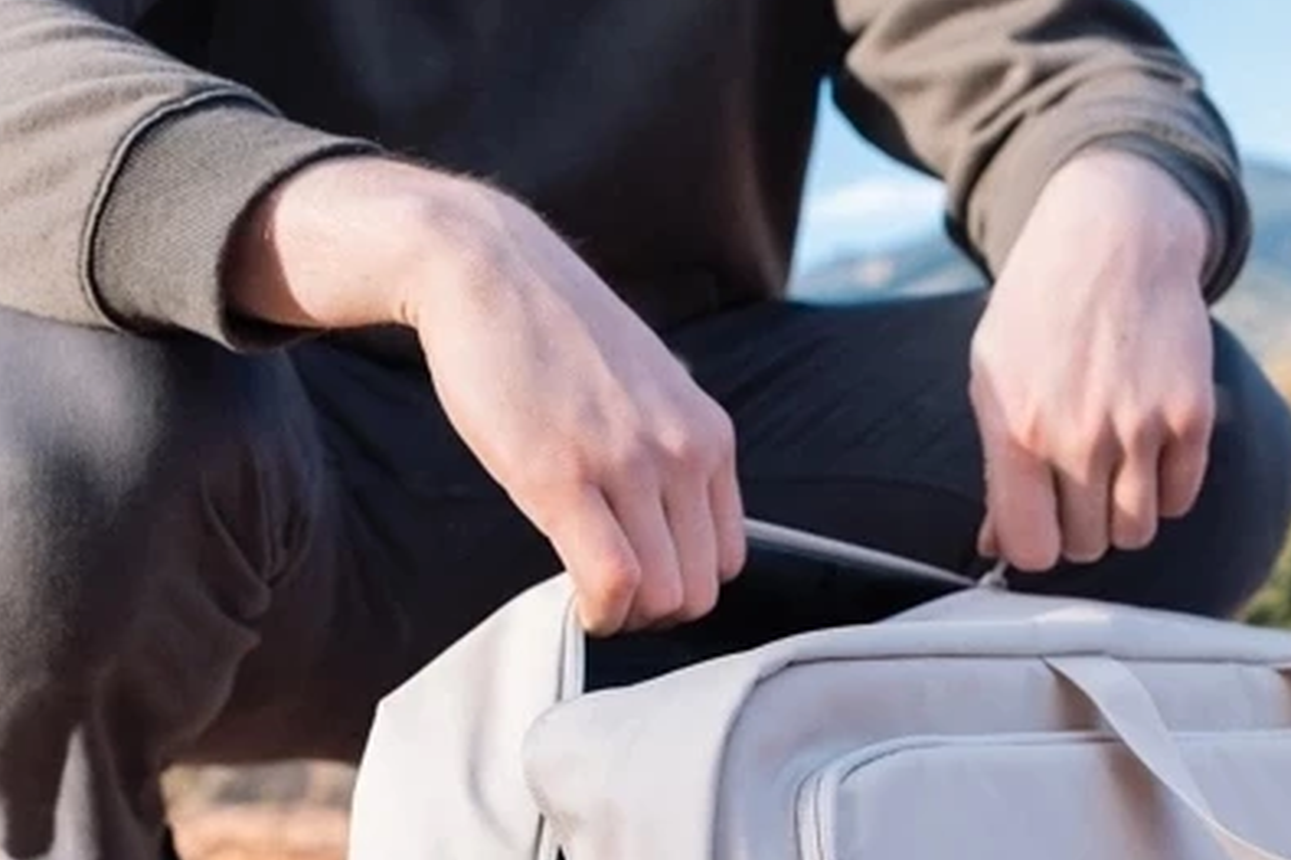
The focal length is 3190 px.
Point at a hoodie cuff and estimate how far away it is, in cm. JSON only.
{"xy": [1135, 138], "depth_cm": 133.4}
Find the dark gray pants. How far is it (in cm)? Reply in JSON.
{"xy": [318, 570], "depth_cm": 133.2}
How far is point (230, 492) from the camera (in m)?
1.215
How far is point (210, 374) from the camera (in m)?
1.200
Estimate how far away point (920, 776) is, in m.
1.013
